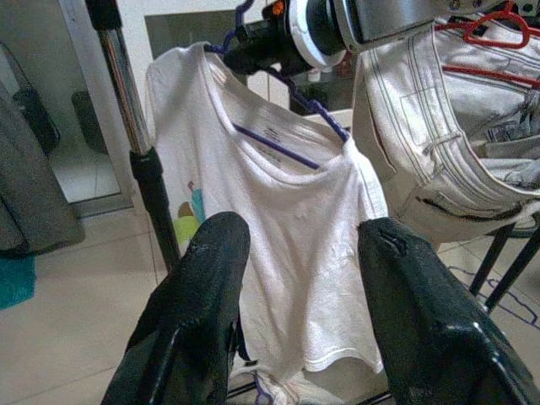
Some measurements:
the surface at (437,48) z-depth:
18.4 inches.
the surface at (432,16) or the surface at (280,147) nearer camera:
The surface at (432,16).
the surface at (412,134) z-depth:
17.7 inches.
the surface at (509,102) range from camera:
19.3 inches.
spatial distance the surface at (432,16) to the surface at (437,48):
10.2 inches.
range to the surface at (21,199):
39.5 inches.
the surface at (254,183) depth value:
14.8 inches.
